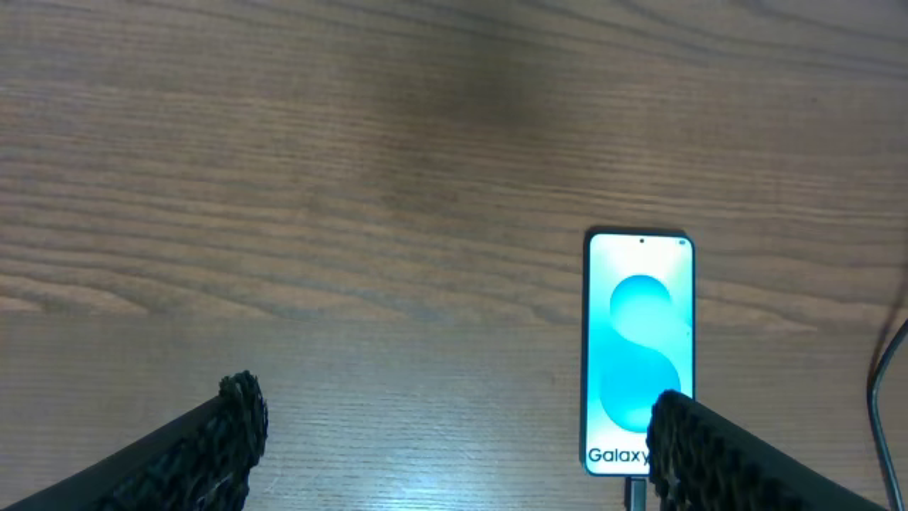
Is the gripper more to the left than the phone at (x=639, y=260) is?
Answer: yes
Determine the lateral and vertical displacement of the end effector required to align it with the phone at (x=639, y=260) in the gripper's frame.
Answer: It's 12.1cm to the right and 6.5cm down.
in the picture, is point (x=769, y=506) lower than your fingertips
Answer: Yes.
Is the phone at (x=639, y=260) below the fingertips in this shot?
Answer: No.
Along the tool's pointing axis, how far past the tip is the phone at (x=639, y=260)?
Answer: Close to 20.3cm.
